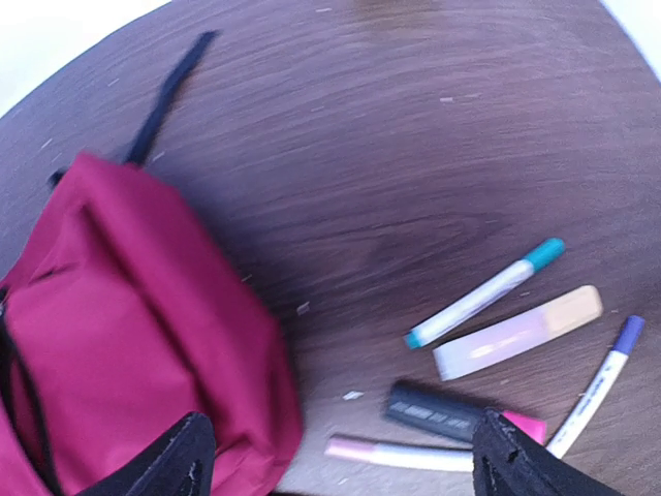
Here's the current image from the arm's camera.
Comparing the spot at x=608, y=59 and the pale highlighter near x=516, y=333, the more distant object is the spot at x=608, y=59.
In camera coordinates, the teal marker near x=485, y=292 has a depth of 20.9 centimeters.
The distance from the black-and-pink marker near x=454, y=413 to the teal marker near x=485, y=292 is 7.9 centimeters.
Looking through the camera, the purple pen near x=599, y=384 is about 17.6 centimeters away.
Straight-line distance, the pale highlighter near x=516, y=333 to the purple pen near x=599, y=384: 7.8 centimeters.
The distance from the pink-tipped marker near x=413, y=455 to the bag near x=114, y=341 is 22.0 centimeters.
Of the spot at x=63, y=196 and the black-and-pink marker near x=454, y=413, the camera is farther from the spot at x=63, y=196.
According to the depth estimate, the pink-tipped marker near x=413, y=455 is 19.3 centimeters from the camera.
